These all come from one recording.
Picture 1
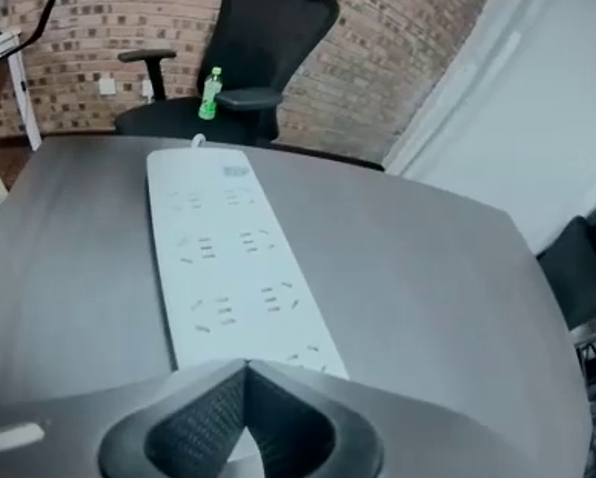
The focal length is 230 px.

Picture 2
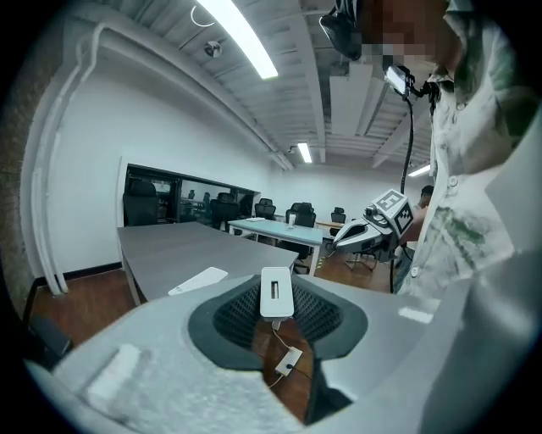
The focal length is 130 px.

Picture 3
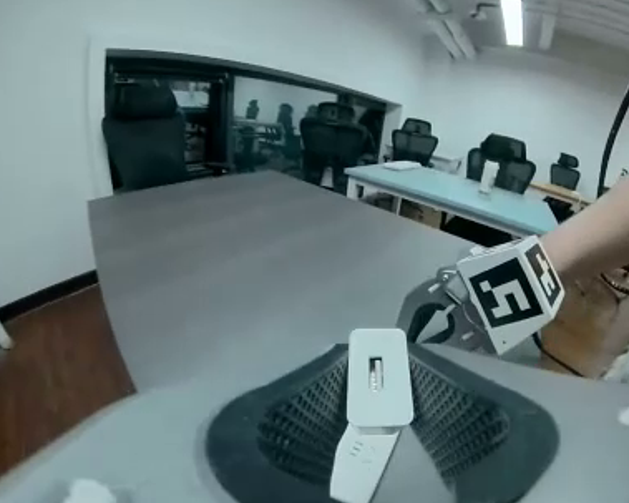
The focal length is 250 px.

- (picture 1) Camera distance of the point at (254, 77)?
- Approx. 75.0 cm
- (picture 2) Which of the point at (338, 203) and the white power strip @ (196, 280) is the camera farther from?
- The point at (338, 203)
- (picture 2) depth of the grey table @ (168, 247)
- Approx. 60.3 cm
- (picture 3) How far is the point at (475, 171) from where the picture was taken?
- Approx. 149.9 cm
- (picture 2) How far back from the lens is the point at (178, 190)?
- Approx. 180.2 cm
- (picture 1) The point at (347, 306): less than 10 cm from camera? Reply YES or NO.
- NO
